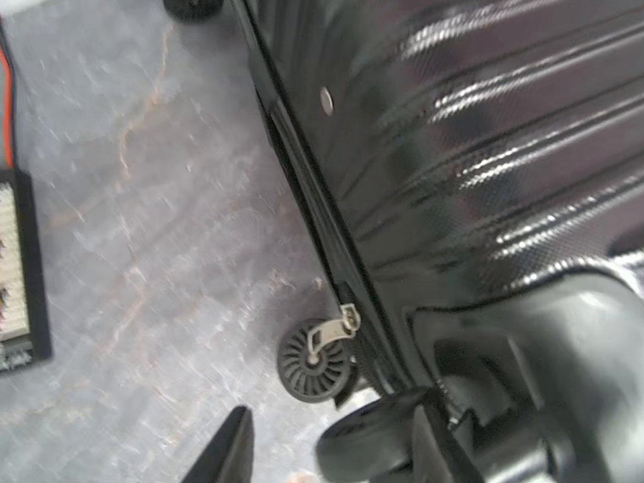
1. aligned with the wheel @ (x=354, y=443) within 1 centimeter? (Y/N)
N
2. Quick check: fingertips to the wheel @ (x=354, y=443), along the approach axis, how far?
0.5 inches
